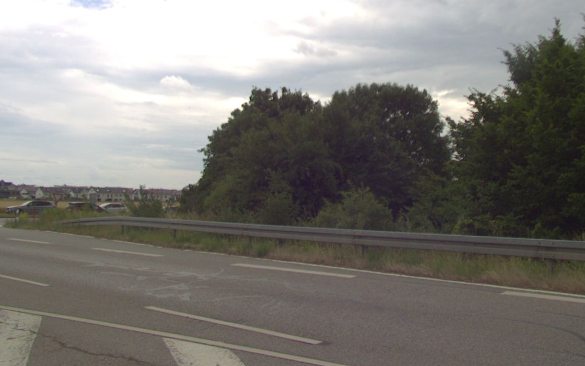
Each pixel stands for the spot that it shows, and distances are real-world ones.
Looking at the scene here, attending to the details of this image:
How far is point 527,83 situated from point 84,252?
1448 cm

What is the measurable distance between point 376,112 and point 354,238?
22.6 metres

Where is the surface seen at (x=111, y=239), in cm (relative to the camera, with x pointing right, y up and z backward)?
(-639, -196, -1988)

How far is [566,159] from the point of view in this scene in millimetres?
15987

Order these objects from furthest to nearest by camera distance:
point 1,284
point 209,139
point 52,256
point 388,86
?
point 209,139 > point 388,86 > point 52,256 > point 1,284

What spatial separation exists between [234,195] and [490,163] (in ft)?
36.6

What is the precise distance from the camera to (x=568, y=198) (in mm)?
14936

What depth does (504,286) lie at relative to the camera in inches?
348

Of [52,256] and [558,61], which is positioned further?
[558,61]

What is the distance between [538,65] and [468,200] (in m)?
4.45

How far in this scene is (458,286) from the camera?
8886mm

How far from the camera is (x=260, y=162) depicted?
2312 centimetres

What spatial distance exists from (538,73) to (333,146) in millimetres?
10923

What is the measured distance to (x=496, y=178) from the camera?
1781cm

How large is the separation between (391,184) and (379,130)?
5559 millimetres

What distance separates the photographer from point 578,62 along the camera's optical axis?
1567cm

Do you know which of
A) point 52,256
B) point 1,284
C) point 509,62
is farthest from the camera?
point 509,62

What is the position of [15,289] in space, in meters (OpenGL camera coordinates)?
(-4.50, -1.68, -9.13)

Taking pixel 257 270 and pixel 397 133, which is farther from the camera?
pixel 397 133

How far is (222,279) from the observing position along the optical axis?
1001 cm

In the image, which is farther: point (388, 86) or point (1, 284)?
point (388, 86)

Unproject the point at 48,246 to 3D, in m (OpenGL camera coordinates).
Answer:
(-7.62, -1.92, -17.57)

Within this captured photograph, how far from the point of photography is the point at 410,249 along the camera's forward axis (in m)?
11.3
